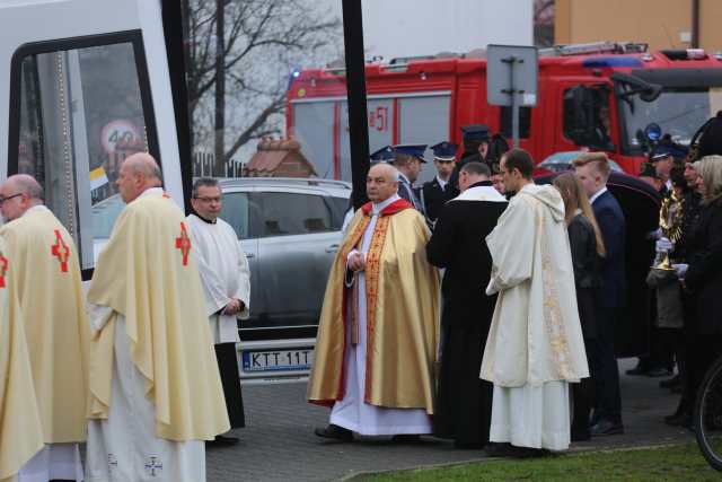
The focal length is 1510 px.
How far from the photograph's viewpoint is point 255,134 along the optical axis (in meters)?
11.0

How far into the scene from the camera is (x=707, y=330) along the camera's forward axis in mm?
9664

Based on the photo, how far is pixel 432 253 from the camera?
996 centimetres

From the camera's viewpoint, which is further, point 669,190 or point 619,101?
point 619,101

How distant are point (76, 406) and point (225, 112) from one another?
2968 millimetres

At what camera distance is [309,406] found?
12.0 m

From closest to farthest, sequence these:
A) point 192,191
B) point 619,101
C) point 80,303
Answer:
point 80,303 < point 192,191 < point 619,101

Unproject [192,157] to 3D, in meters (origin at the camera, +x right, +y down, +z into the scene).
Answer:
(-1.18, -0.58, 10.59)

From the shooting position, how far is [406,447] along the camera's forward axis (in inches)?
401

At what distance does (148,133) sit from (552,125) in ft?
40.4

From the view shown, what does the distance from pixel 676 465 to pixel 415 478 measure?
1611 millimetres

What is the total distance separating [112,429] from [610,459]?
3.14 metres

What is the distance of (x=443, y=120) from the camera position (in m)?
21.8

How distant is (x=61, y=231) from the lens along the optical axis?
8.69 m

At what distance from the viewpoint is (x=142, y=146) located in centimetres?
985

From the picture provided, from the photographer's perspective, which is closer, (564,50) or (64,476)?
(64,476)

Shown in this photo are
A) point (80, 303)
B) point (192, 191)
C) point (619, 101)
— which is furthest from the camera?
point (619, 101)

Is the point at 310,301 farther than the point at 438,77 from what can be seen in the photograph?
No

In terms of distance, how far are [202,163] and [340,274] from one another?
133 centimetres

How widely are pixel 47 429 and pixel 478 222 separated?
3124mm

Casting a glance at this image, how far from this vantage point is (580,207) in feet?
33.7

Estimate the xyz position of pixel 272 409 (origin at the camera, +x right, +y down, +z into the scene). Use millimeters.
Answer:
(-700, 1329, 11961)

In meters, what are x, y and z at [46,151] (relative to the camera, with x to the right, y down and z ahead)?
(-2.05, -0.58, 9.89)
